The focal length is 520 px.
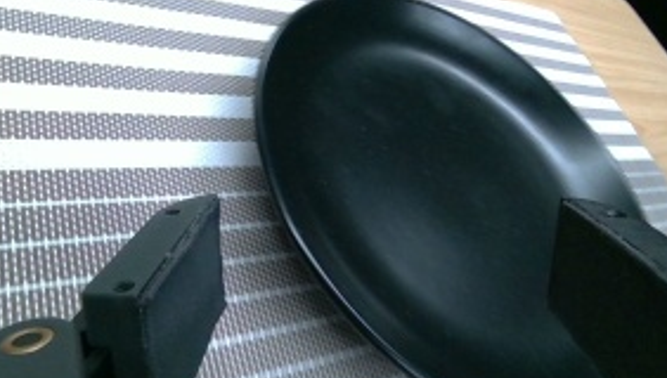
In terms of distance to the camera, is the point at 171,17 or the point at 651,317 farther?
the point at 171,17

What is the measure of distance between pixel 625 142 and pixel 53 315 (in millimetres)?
370

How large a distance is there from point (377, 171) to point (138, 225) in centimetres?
10.0

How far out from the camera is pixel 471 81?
281 mm

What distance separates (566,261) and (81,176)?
14.0 cm

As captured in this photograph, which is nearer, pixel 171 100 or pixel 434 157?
pixel 171 100

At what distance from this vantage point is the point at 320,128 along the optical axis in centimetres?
21.2

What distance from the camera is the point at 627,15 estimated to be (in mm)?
526

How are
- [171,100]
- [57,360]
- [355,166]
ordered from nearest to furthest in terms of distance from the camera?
[57,360] < [171,100] < [355,166]

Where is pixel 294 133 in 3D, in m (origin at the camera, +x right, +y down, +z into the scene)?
(-0.015, -0.021, 0.199)

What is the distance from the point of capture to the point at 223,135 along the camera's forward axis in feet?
0.642

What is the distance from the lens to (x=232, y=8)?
237mm

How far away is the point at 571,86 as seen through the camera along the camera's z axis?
1.222 ft

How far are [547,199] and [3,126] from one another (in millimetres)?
238

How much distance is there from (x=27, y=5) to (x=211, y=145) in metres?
0.081

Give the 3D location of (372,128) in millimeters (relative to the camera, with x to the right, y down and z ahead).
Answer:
(18, -27, 230)

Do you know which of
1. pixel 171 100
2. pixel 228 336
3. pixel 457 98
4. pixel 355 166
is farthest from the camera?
pixel 457 98

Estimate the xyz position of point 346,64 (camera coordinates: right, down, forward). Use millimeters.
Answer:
(6, -57, 236)

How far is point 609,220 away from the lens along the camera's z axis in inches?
3.53

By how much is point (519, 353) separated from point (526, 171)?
0.351ft

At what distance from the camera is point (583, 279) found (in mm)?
92

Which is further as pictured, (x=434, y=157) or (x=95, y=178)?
(x=434, y=157)

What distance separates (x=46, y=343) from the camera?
6.5 cm
